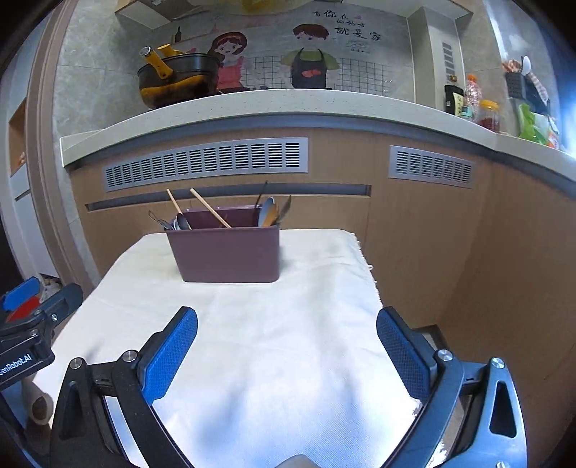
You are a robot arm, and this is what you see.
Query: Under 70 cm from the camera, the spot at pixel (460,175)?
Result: yes
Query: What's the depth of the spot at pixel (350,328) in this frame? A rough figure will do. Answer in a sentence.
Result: The depth at the spot at pixel (350,328) is 26 cm.
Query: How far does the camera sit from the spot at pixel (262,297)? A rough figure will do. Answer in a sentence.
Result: From where the picture was taken, the spot at pixel (262,297) is about 33 cm away.
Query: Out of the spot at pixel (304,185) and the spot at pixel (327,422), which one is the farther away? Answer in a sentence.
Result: Of the spot at pixel (304,185) and the spot at pixel (327,422), the more remote from the camera is the spot at pixel (304,185).
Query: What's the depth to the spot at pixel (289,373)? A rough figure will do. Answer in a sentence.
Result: The distance from the camera to the spot at pixel (289,373) is 22 cm.
